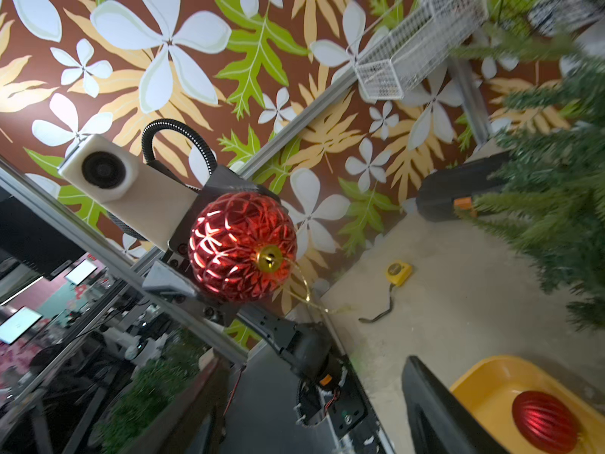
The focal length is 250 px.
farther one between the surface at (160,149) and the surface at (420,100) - The surface at (420,100)
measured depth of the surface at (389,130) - 29.2 inches
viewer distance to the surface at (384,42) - 25.4 inches
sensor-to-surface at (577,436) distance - 10.5 inches
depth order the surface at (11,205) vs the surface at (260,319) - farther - The surface at (11,205)
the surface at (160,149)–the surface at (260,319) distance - 17.1 inches
